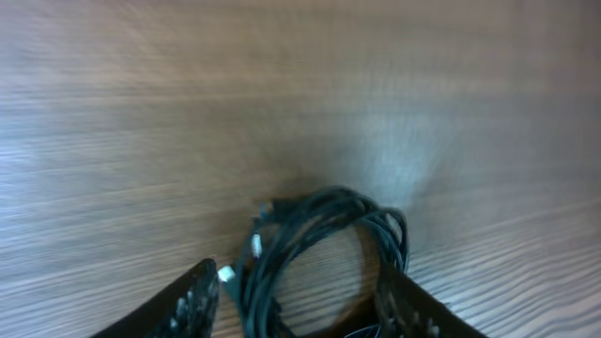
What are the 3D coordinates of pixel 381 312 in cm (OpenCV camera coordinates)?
(2.4, 4.2, 8.9)

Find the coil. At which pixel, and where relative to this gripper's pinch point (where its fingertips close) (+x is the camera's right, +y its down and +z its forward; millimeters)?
(323,246), offset (16, 18, 111)

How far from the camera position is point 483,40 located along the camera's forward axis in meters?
0.27

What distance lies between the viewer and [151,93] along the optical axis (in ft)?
0.54

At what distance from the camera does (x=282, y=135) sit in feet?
0.64

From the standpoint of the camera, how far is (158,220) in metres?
0.17

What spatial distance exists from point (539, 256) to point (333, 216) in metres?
0.25

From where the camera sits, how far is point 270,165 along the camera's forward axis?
0.19 meters

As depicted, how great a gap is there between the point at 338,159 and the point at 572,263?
311mm

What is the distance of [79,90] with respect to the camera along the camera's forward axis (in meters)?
0.15

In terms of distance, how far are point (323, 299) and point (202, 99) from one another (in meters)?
0.15

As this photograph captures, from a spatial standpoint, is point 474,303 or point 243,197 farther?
point 474,303

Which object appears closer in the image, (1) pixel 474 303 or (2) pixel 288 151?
(2) pixel 288 151

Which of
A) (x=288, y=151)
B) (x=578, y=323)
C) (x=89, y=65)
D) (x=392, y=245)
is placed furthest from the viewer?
(x=578, y=323)

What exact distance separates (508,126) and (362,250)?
0.19m

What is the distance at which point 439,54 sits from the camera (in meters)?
0.25

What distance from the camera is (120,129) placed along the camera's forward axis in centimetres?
15.9

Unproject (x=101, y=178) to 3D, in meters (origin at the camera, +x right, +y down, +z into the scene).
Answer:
(-0.103, 0.005, 0.156)
